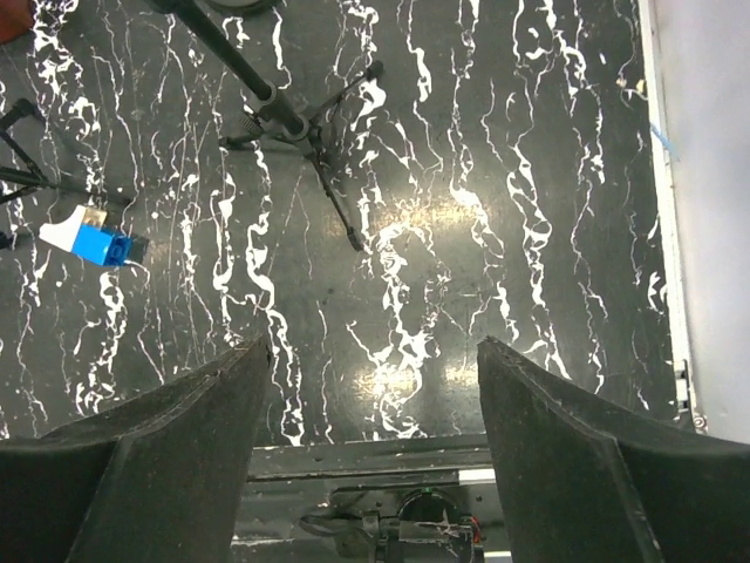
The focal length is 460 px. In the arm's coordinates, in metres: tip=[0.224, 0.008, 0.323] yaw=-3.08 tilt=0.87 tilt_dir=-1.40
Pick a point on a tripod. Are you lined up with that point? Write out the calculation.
Tripod: at (277, 122)
Where the gripper would land if it went straight down: (413, 305)
Offset right in the picture: about -0.097 m
Offset up in the picture: about 0.143 m
Picture right, in the arm's axes = (cos(yaw), sin(yaw)) = (cos(-3.08), sin(-3.08)) = (-0.998, -0.062)
Picture up, in the arm's axes = (-sin(yaw), cos(yaw)) = (0.062, -0.998)
Move = offset right * picture right + offset up * picture up = -0.097 * (-0.998, -0.062) + 0.143 * (0.062, -0.998) = (0.106, -0.137) m
Goal = tip + move = (0.224, 0.008) + (0.106, -0.137) = (0.330, -0.129) m
Distance to move = sqrt(0.106^2 + (-0.137)^2) = 0.173 m
Lined up (within 0.02 m)? 0.173 >= 0.02, so no
